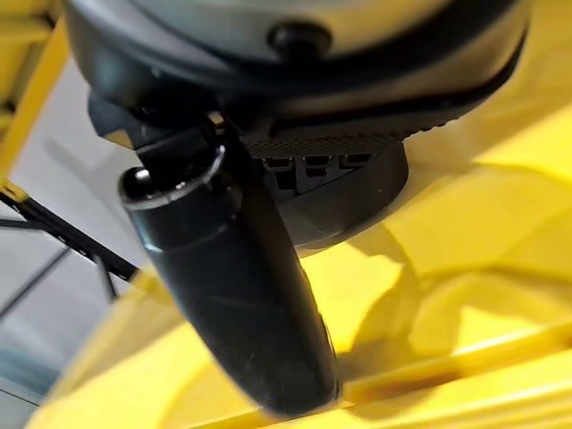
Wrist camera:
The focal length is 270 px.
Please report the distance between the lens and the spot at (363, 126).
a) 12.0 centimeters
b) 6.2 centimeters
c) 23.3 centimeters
b)
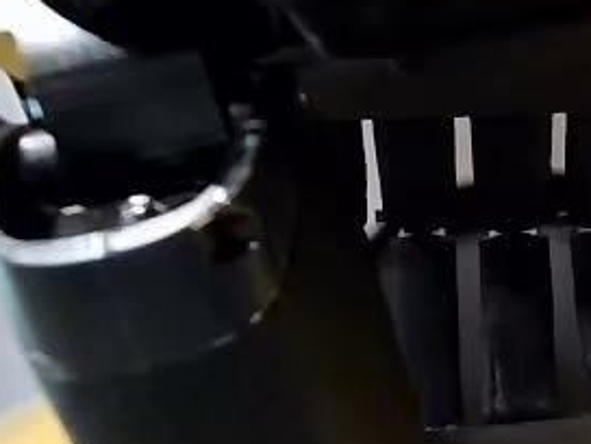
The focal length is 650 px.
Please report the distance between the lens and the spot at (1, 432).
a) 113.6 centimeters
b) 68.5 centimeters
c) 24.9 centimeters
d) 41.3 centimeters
b)
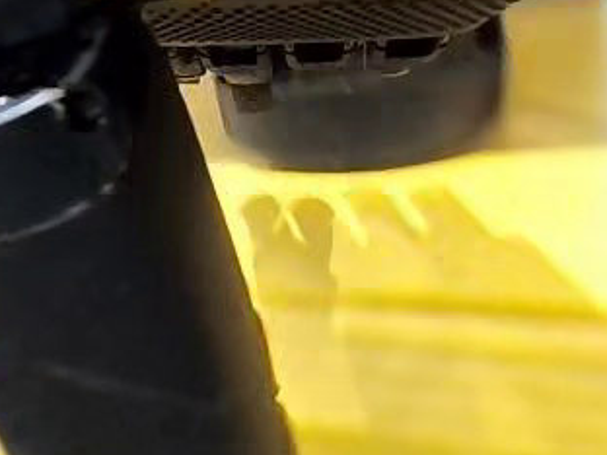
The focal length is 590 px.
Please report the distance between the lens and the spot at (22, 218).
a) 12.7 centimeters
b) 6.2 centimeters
b)
